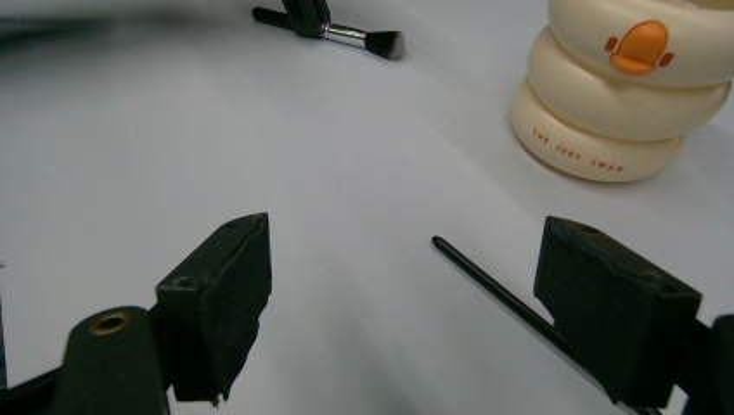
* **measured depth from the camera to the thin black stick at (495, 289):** 181 millimeters
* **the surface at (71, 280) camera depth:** 186 millimeters
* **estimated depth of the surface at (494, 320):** 174 millimeters
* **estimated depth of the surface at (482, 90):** 288 millimeters
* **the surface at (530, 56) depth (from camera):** 221 millimeters
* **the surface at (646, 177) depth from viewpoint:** 216 millimeters
